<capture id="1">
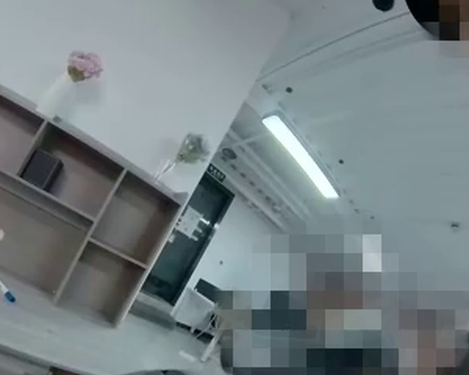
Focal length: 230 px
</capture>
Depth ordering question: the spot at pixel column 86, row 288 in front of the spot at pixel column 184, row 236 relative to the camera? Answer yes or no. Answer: Yes
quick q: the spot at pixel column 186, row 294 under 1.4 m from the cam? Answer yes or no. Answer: No
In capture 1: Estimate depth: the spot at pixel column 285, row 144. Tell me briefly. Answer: I'd say 1.99 m.
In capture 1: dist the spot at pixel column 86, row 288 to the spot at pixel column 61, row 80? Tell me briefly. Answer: They're about 0.73 m apart.
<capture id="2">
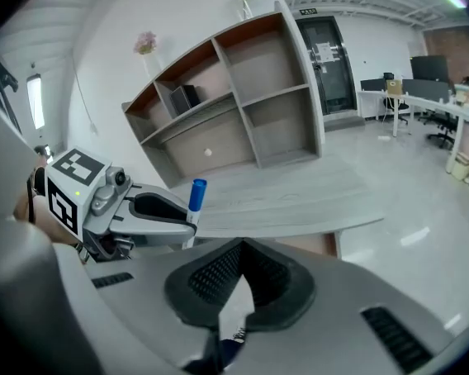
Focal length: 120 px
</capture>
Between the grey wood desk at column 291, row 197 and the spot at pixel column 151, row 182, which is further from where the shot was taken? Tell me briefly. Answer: The spot at pixel column 151, row 182 is further away.
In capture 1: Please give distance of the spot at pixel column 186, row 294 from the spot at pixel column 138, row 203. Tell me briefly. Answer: Around 2.49 m, point to point.
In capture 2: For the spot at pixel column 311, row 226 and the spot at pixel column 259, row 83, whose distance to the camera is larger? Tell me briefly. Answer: The spot at pixel column 259, row 83 is deeper.
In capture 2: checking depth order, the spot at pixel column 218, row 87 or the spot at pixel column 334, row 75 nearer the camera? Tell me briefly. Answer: The spot at pixel column 218, row 87 is in front.
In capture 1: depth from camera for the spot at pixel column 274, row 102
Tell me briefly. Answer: I'd estimate 2.17 m.
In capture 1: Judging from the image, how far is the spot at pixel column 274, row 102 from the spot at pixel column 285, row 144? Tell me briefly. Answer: That's roughly 0.44 m.
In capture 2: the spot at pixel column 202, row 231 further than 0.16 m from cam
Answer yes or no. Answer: Yes
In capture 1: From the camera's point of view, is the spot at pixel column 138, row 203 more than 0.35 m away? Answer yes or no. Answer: Yes
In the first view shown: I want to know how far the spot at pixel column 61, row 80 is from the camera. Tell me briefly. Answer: Roughly 0.62 m.
